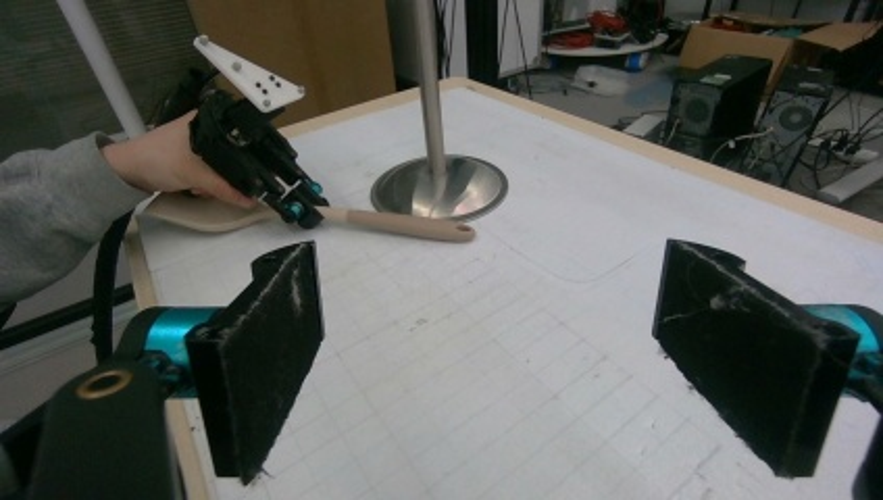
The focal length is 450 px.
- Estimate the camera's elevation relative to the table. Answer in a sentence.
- The camera is at 24.4 cm.
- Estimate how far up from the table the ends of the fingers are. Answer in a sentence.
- The tips are 17.1 cm up.
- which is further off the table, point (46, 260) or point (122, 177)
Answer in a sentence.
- Point (122, 177) is higher.
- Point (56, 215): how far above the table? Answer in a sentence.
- It's 6.7 cm up.
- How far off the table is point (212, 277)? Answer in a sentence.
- Its height is 0.0 cm.
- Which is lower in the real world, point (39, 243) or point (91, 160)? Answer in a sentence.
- It's point (39, 243).
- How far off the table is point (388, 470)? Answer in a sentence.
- Its height is 0.0 cm.
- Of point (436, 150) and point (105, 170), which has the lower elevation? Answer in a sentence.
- It's point (436, 150).
